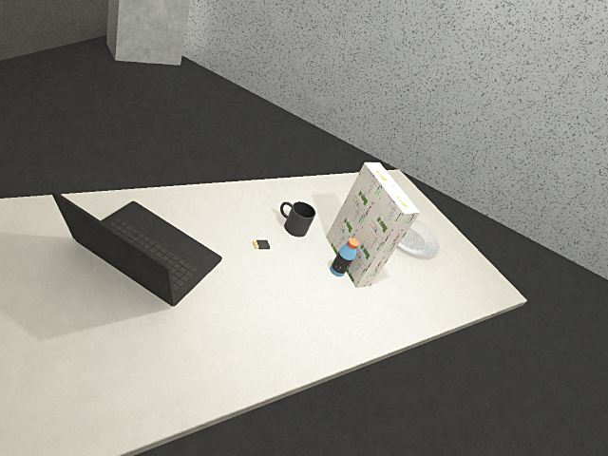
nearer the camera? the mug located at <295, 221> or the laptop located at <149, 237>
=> the laptop
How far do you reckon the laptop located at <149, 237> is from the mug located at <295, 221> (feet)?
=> ~1.4 feet
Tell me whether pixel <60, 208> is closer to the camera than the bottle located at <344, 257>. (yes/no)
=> yes
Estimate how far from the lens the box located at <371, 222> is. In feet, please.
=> ~4.0 feet
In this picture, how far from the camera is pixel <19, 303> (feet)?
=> ~2.9 feet
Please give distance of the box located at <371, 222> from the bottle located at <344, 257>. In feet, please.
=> ~0.4 feet
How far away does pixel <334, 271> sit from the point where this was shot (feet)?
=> ~4.2 feet
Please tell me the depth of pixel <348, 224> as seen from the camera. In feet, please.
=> ~4.3 feet
